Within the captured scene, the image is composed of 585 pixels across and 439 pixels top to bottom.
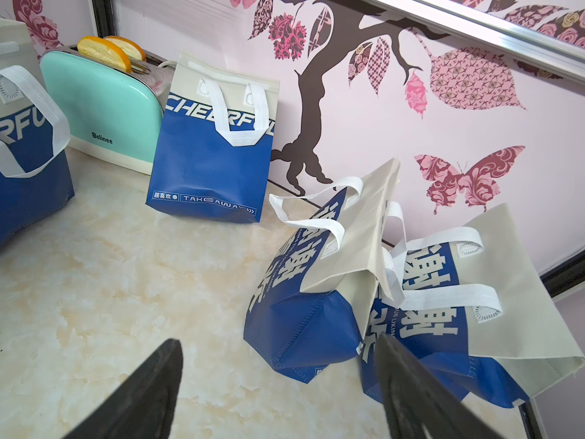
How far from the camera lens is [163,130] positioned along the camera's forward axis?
40.1 cm

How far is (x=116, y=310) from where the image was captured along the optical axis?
350 millimetres

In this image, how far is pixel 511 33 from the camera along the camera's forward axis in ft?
1.261

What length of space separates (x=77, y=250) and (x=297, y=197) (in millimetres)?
478

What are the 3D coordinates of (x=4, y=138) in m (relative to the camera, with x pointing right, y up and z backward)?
(-0.347, 0.091, -0.273)

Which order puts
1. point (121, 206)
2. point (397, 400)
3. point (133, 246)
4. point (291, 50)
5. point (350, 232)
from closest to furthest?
point (397, 400) < point (350, 232) < point (133, 246) < point (121, 206) < point (291, 50)

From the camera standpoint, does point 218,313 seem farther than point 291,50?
No

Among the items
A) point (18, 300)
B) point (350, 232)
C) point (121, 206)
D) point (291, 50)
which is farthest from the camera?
point (291, 50)

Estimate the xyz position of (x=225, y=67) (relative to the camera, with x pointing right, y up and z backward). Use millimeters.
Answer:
(-168, 353, -590)

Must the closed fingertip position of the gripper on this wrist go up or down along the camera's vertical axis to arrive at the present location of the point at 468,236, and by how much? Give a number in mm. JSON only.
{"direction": "up", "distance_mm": 27}

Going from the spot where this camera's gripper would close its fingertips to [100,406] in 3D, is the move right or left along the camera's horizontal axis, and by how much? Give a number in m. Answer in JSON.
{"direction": "left", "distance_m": 0.045}

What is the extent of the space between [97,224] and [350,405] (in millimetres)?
502

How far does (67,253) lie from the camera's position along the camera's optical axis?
379mm

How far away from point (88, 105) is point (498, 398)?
0.753 metres

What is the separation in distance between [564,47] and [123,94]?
71.7 centimetres

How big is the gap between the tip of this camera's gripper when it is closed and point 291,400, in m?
0.315

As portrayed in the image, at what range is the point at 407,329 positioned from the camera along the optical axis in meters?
0.331

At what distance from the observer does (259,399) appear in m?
0.339

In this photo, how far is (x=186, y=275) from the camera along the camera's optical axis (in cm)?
41.8

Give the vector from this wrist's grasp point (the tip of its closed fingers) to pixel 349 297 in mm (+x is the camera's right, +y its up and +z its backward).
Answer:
(66, -31, -178)

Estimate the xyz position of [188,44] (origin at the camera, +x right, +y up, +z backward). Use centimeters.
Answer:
(-26.1, 41.0, -58.8)

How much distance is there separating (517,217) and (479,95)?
25.9 centimetres

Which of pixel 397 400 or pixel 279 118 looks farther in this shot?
pixel 279 118

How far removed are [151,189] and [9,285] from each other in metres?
0.223

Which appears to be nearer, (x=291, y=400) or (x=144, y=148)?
(x=291, y=400)

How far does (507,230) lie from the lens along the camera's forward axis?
1.058 ft

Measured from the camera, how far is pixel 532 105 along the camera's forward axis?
44.3 cm
